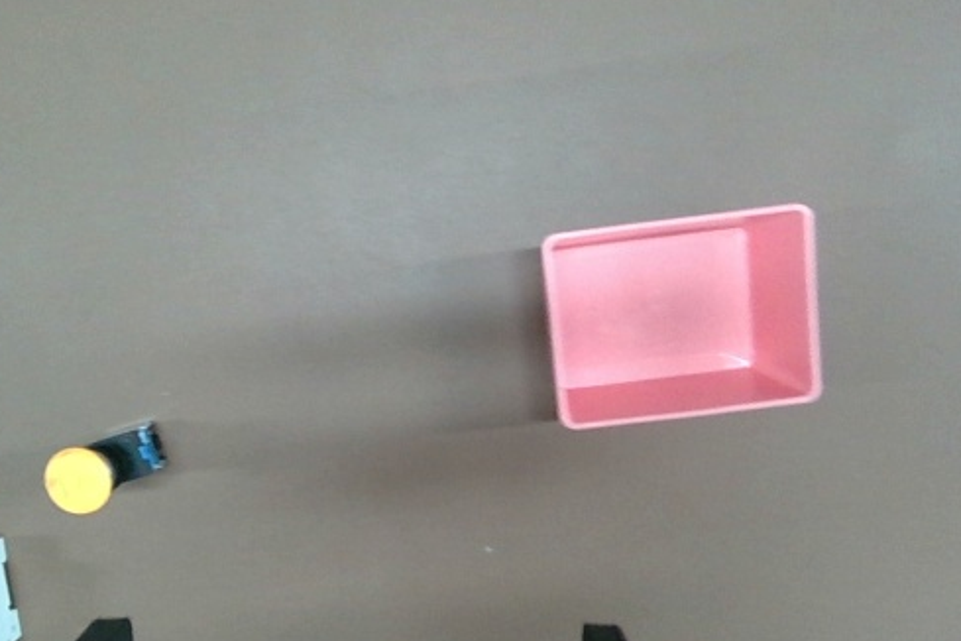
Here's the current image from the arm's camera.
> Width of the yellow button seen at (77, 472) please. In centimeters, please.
4.0 centimeters.
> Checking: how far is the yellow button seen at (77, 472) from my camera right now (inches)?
16.9 inches.
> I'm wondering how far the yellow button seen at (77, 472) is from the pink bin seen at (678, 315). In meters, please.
0.375 meters.
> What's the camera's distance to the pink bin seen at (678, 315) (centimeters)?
48.3 centimeters.
